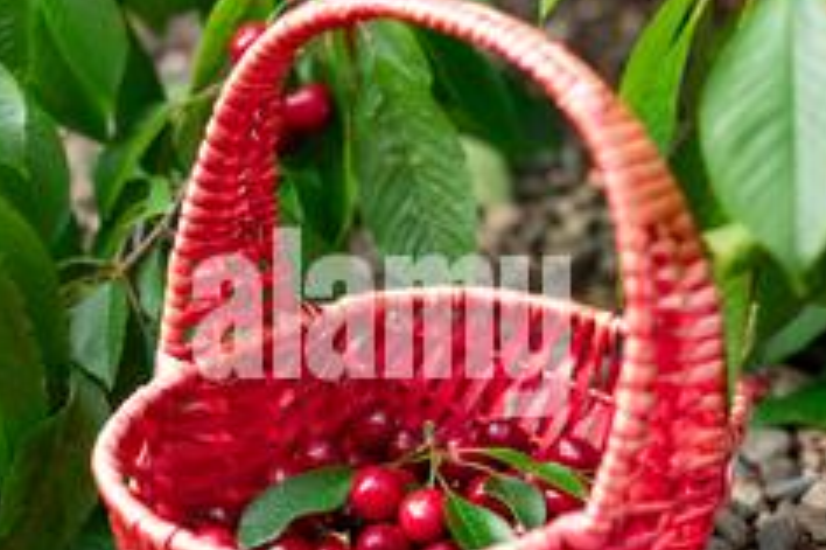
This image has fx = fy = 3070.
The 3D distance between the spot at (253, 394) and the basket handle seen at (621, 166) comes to 0.3 m.
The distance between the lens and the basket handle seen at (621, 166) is 1.0 m.
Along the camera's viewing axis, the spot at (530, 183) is 1.7 m out.
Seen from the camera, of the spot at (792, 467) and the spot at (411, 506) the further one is the spot at (792, 467).
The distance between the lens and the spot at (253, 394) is 1.2 m.
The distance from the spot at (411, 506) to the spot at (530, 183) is 0.5 m.
